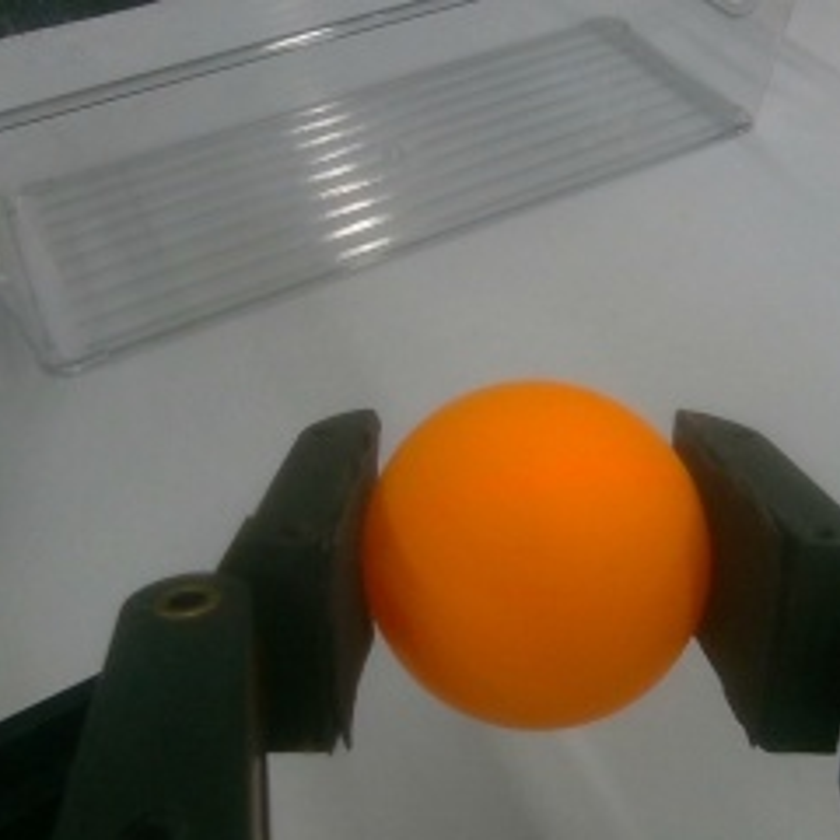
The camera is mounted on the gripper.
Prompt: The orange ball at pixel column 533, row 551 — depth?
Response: about 2.7 inches

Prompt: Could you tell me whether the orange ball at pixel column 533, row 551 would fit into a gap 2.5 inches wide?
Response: yes

